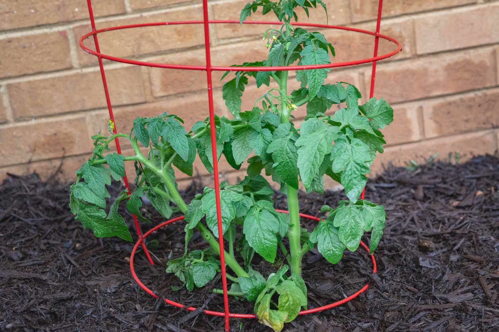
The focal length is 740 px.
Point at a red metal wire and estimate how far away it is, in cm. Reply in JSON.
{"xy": [236, 69], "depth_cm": 73.3}
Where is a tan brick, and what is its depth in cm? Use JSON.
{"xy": [75, 92], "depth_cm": 109.3}
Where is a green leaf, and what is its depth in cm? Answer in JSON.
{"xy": [313, 148], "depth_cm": 72.8}
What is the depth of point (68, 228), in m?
1.008
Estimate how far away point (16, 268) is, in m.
0.915
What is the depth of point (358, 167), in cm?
72.5
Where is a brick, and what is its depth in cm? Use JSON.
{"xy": [152, 109], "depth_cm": 110.3}
